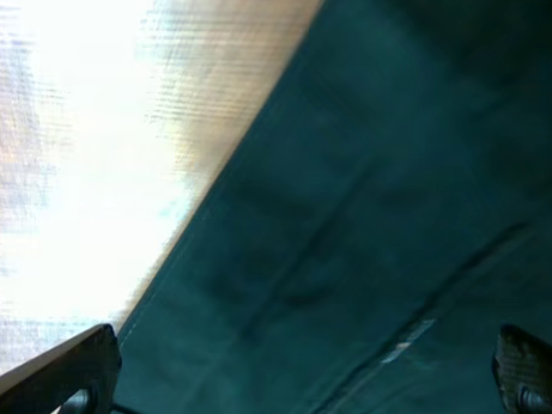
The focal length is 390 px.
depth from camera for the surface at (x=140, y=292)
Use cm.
15cm.
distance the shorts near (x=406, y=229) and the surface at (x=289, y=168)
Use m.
0.05m
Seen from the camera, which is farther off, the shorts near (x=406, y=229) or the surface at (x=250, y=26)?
The farther one is the shorts near (x=406, y=229).
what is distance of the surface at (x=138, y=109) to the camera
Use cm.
12cm, roughly.
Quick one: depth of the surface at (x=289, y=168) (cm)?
12cm from the camera.
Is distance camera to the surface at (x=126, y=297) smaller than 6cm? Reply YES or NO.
NO
